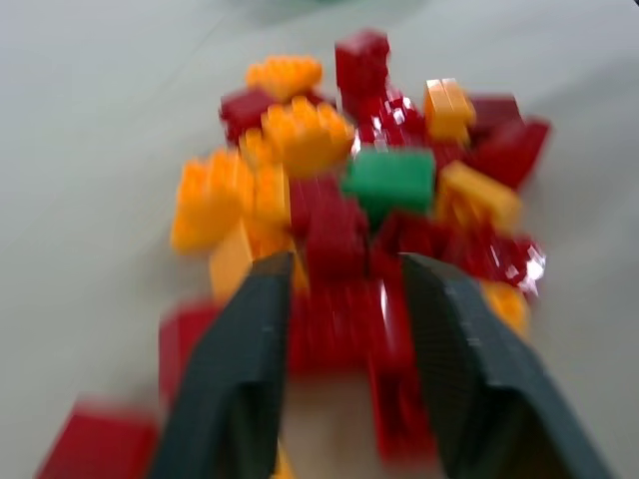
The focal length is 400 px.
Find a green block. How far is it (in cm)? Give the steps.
Pixel: (386, 180)
Opposite edges: (341, 188), (433, 188)
Size in pixels = 433 − 341 = 92 px
Actual size ≈ 4.1 cm
Distance = focal length × actual size ÷ size in pixels = 400 × 4.1 ÷ 92 = 17.8 cm
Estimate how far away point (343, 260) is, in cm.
15.6
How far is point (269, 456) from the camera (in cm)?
7.8
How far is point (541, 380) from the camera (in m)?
0.07
